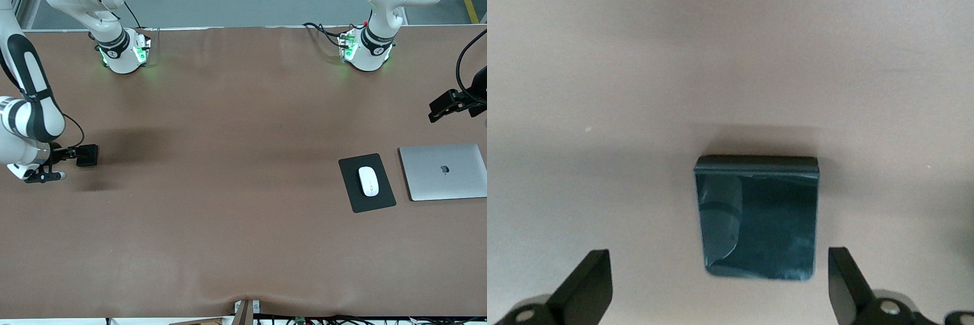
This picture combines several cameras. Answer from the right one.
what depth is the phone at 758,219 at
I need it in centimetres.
Measured from the camera, the phone at 758,219 is 22 cm away.
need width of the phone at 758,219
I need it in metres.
The phone at 758,219 has a width of 0.07 m.
